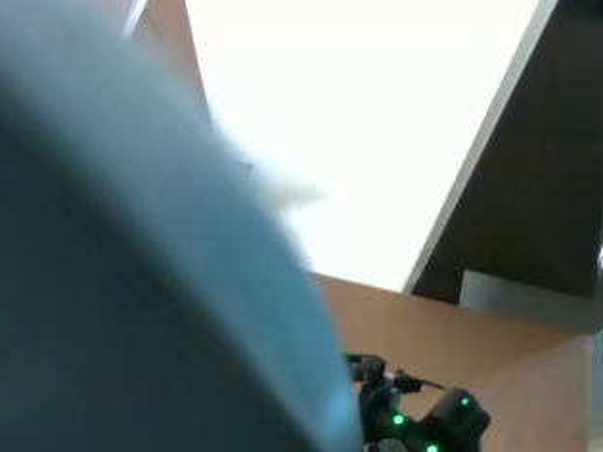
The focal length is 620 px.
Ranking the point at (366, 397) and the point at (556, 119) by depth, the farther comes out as the point at (556, 119).
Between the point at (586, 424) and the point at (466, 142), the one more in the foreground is the point at (466, 142).
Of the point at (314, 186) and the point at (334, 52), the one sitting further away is the point at (314, 186).
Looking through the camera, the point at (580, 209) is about 219.8 centimeters away.
